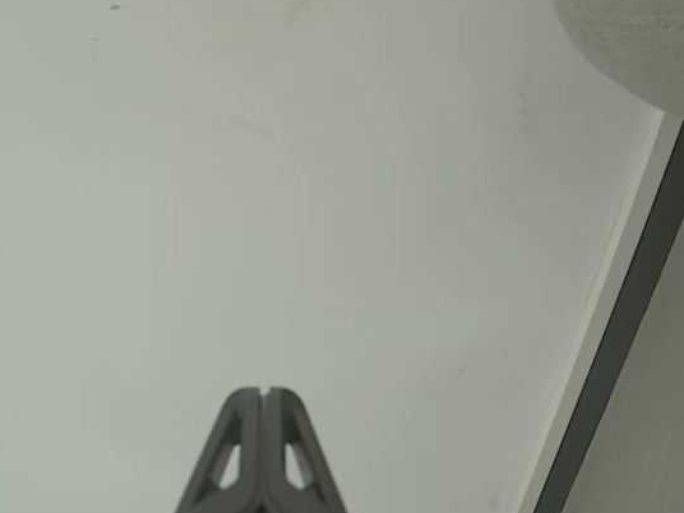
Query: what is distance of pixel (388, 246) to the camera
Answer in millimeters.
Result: In camera coordinates, pixel (388, 246) has a depth of 670 millimeters.
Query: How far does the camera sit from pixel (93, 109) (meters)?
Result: Measured from the camera, pixel (93, 109) is 0.58 meters away.
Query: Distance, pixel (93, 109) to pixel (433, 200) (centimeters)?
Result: Measured point to point, pixel (93, 109) and pixel (433, 200) are 34 centimeters apart.
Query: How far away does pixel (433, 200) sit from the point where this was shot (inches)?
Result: Measured from the camera, pixel (433, 200) is 26 inches away.
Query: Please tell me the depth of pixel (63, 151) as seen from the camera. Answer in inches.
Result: The depth of pixel (63, 151) is 23 inches.
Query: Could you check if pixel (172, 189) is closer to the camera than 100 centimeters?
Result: Yes
